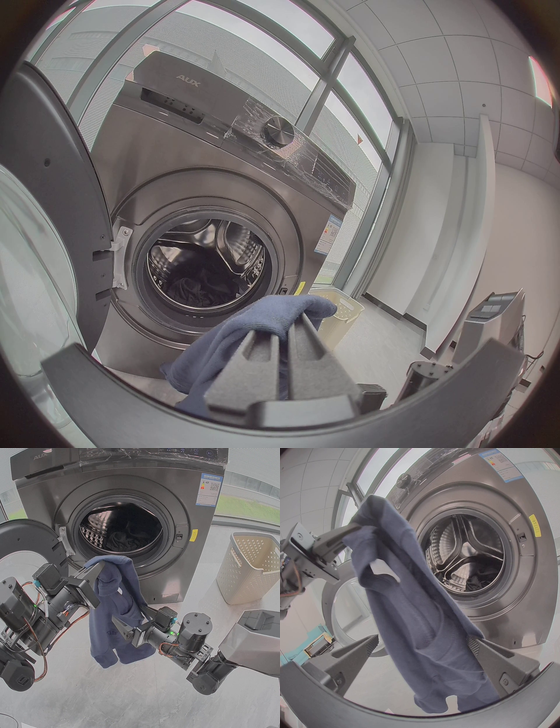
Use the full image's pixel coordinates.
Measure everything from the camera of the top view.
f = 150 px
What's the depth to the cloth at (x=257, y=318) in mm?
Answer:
70 mm.
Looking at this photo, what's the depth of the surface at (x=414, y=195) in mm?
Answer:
1874 mm.
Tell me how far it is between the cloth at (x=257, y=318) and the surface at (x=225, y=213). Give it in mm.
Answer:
226 mm.
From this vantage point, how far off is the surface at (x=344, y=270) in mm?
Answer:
1946 mm.
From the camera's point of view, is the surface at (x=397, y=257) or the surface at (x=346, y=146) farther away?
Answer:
The surface at (x=397, y=257).
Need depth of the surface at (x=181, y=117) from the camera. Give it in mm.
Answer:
183 mm.
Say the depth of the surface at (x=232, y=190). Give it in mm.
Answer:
267 mm.
